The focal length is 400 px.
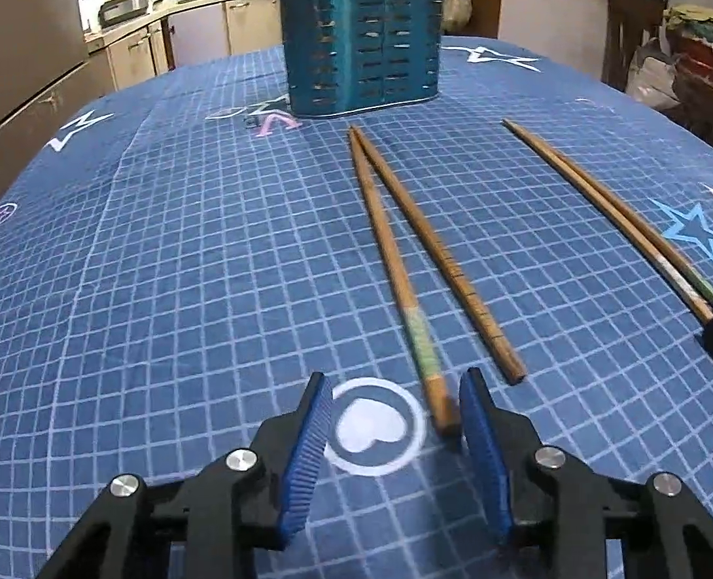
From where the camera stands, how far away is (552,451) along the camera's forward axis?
0.236ft

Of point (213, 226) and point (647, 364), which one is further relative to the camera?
point (213, 226)

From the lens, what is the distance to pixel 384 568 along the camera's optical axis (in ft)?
0.308

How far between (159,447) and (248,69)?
506 mm

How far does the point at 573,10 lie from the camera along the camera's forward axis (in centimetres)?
112.5

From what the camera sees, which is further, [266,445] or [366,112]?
[366,112]

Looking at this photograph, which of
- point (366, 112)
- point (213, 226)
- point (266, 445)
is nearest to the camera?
point (266, 445)

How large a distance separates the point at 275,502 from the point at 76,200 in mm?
303

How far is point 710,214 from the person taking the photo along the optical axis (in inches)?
8.05

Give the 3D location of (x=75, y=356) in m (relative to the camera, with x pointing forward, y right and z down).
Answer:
(0.153, -0.133, 0.031)

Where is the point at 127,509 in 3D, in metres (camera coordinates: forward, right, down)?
(0.059, -0.044, 0.041)

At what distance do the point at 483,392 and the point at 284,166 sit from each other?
20.7 centimetres

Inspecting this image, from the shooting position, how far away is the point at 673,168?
254 millimetres

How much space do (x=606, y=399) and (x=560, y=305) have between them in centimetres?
4.9

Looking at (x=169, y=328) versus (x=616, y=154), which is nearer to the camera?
(x=169, y=328)

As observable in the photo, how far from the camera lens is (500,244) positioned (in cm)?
18.9

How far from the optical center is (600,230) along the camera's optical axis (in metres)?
0.194

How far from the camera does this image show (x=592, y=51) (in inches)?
50.13

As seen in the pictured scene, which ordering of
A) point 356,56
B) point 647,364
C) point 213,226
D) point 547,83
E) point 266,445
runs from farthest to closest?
point 547,83
point 356,56
point 213,226
point 647,364
point 266,445

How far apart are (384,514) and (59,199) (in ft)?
1.108

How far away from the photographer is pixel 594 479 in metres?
0.062

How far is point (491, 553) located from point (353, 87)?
327 millimetres

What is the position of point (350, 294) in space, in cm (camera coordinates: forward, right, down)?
(17.1, -0.3, 0.2)
